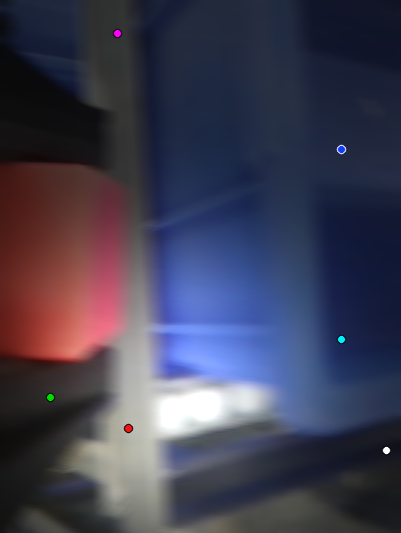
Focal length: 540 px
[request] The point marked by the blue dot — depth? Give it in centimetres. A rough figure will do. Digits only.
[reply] 48
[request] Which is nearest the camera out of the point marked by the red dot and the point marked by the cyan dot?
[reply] point marked by the red dot
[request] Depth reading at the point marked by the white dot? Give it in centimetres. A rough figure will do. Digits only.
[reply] 47
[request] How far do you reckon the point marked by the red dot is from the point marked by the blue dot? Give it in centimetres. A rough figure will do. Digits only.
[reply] 30
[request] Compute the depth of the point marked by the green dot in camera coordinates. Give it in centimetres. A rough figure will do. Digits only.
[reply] 9
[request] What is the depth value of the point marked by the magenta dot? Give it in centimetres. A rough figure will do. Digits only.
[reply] 38
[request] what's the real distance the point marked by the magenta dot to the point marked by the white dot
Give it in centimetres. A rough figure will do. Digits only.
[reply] 40
